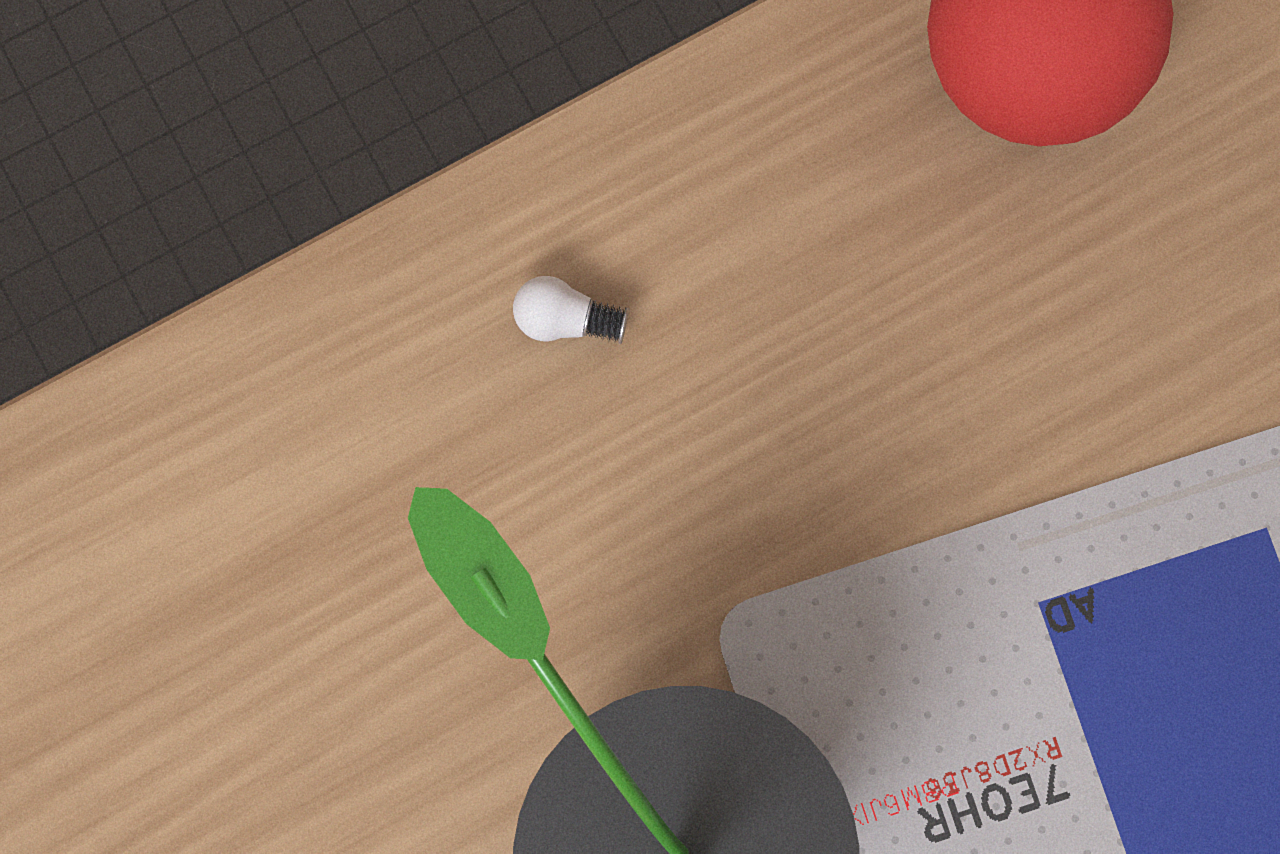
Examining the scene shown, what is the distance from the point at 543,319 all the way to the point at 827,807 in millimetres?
170

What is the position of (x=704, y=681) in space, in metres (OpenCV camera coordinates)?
(0.019, 0.076, 0.561)

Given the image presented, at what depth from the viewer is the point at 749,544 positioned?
0.566 metres

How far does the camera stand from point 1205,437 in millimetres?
571

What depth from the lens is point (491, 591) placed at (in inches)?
15.96

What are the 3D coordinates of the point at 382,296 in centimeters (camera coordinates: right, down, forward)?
(-7.9, -4.0, 57.6)

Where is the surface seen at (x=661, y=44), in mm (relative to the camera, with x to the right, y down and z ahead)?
(16, -292, 1428)

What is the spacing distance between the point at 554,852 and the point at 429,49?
1.041 metres

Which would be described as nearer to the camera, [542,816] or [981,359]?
[542,816]

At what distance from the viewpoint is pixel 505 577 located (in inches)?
16.02

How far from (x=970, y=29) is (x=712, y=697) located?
20.5 centimetres

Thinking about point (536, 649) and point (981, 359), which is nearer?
point (536, 649)

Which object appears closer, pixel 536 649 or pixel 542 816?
pixel 536 649

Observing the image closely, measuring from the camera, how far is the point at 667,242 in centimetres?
57.9

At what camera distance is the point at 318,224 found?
1.408 meters

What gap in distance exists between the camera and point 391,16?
1.430m

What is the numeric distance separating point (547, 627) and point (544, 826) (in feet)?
0.302

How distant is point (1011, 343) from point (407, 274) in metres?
0.187

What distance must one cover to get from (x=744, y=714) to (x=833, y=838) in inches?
1.51

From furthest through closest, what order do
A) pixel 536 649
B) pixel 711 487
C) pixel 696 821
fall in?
pixel 711 487, pixel 696 821, pixel 536 649

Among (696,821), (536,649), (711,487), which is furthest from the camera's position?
(711,487)

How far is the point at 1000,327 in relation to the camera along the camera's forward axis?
0.576 meters

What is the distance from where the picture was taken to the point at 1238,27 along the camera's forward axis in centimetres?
58.9
